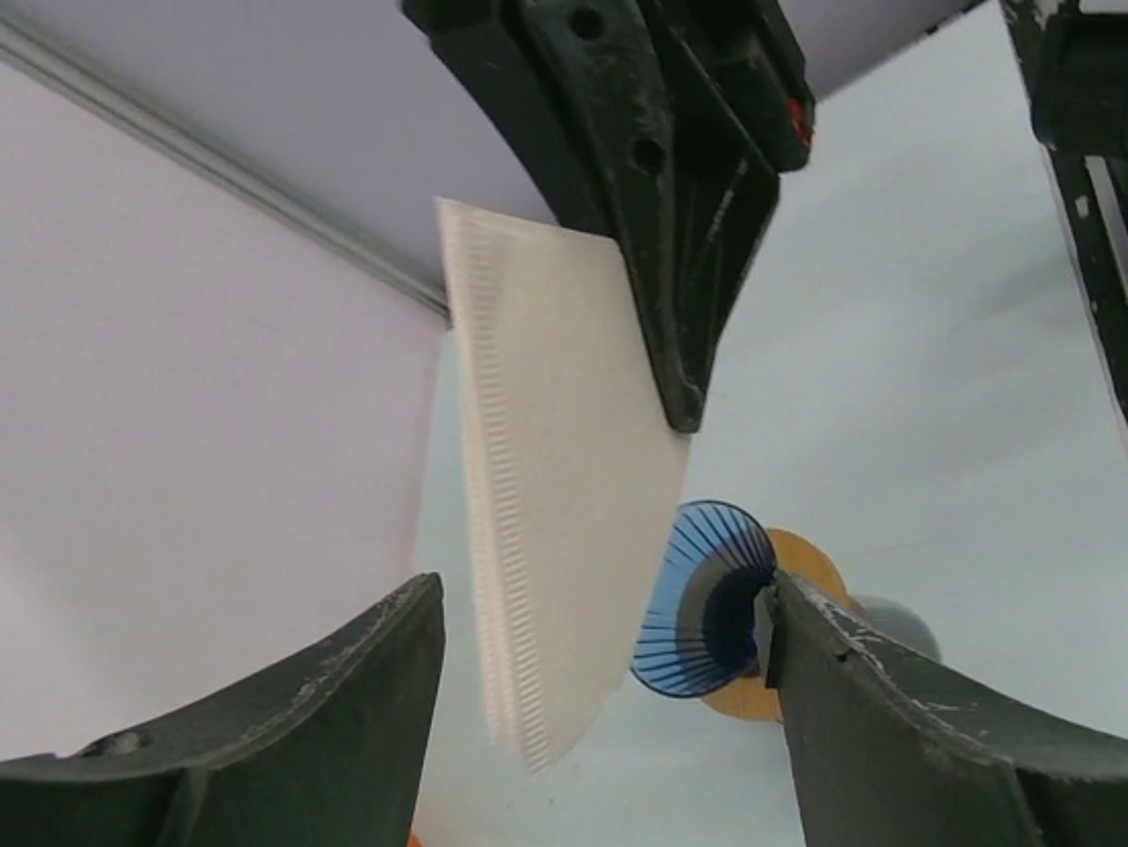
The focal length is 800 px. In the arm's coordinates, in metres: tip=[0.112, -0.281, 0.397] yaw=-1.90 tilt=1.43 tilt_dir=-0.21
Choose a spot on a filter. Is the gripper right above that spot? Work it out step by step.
Filter: pixel (697, 632)
Spot straight below the gripper: (1120, 796)
Offset right in the picture ≈ -0.146 m
Offset up in the picture ≈ 0.083 m
Picture right, in the arm's axes = (cos(yaw), sin(yaw)) = (cos(-1.90), sin(-1.90)) = (-0.323, -0.946)
Picture up, in the arm's axes = (-sin(yaw), cos(yaw)) = (0.946, -0.323)
Move = offset right × picture right + offset up × picture up = -0.146 × (-0.323, -0.946) + 0.083 × (0.946, -0.323) = (0.126, 0.111) m
Goal = tip + move = (0.112, -0.281) + (0.126, 0.111) = (0.238, -0.170) m
Length of the move = √(0.126² + 0.111²) = 0.168 m
Lined up (within 0.02 m)? 0.168 ≥ 0.02, so no
